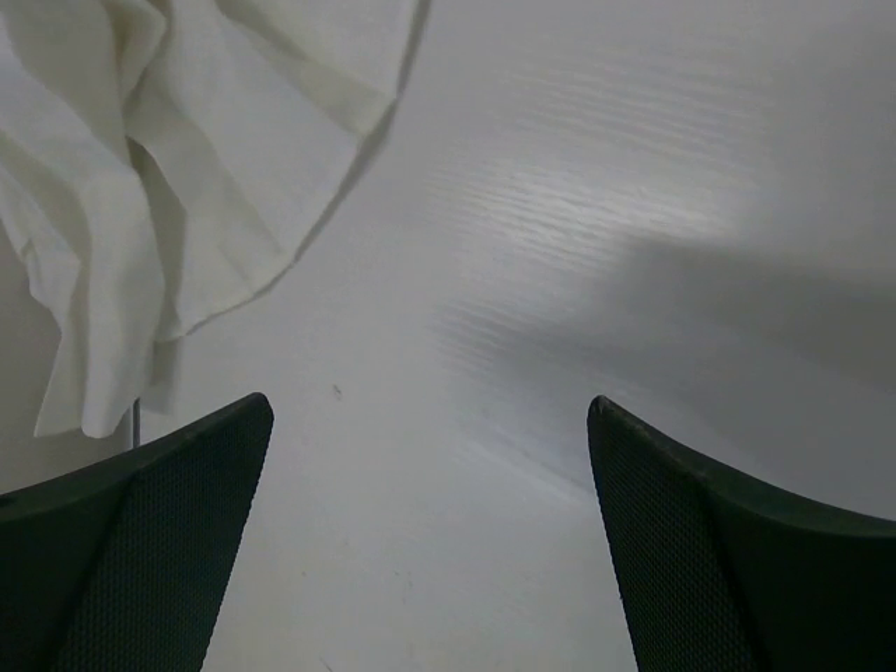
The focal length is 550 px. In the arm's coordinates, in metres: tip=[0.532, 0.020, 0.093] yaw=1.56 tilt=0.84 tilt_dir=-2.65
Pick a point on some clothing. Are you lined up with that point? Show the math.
Clothing: at (170, 168)
Spot straight below the gripper: (520, 357)
Error right in the picture ≈ -0.182 m
Error up in the picture ≈ 0.079 m
Picture right, in the arm's axes = (cos(yaw), sin(yaw)) = (cos(1.56), sin(1.56)) = (0.011, 1.000)
Picture up, in the arm's axes = (-sin(yaw), cos(yaw)) = (-1.000, 0.011)
Move = error right × picture right + error up × picture up = -0.182 × (0.011, 1.000) + 0.079 × (-1.000, 0.011) = (-0.081, -0.181) m
Target = tip + move = (0.532, 0.020) + (-0.081, -0.181) = (0.451, -0.161) m
Length of the move = √((-0.081)² + (-0.181)²) = 0.198 m
Lined up (within 0.02 m)? 0.198 ≥ 0.02, so no
